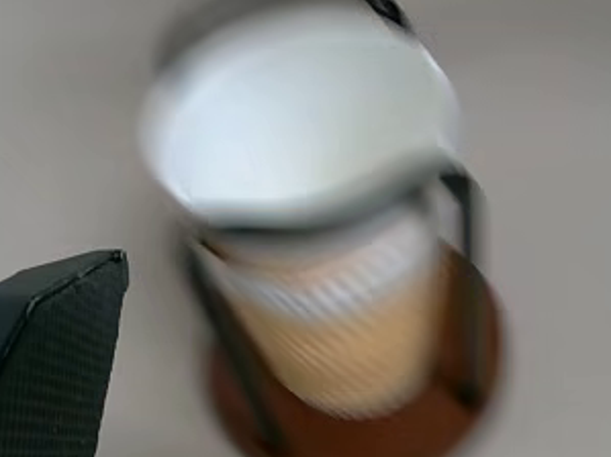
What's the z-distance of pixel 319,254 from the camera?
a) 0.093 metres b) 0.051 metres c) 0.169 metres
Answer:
c
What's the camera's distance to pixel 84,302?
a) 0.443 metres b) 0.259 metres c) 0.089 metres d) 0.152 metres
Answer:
c
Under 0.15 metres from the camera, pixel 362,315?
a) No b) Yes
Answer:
a
